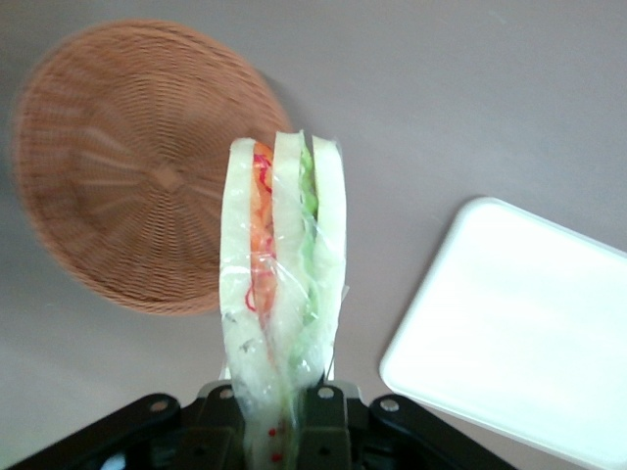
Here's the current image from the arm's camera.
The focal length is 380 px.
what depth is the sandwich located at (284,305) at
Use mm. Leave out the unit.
122
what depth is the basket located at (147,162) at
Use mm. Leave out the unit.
416
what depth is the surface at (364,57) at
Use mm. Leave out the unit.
388
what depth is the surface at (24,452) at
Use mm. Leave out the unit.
560
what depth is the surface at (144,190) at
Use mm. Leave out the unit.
425
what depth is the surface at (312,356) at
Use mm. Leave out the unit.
119
